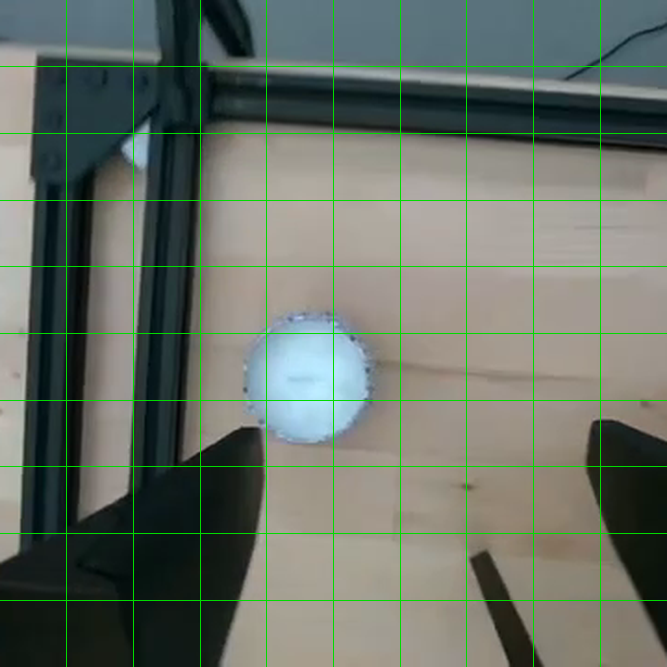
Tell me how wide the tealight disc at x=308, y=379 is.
2.2 inches
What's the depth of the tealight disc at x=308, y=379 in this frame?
10.2 inches
